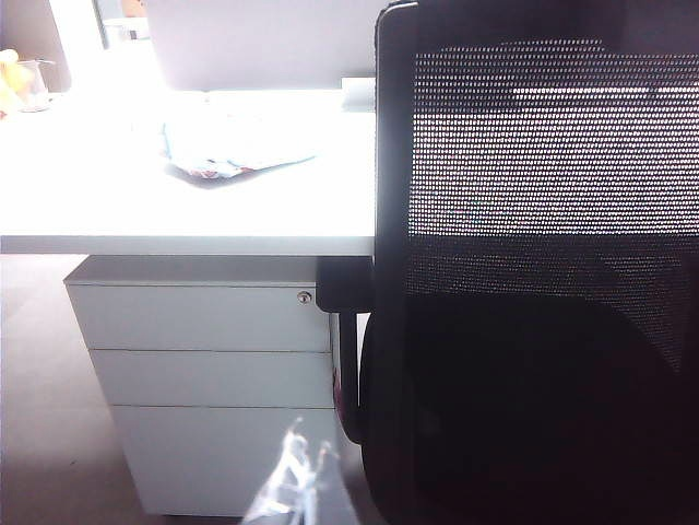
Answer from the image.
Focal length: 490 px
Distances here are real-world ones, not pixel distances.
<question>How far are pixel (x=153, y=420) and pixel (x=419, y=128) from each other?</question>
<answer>813mm.</answer>
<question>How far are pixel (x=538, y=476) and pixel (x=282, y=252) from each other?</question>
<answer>446mm.</answer>
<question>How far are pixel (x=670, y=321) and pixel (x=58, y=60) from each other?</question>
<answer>1316mm.</answer>
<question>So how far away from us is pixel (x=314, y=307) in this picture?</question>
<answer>797mm.</answer>
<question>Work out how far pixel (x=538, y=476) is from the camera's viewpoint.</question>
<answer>655mm.</answer>
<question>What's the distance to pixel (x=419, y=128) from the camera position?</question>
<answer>418mm.</answer>
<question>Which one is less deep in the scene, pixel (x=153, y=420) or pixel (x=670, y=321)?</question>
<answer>Pixel (x=670, y=321).</answer>
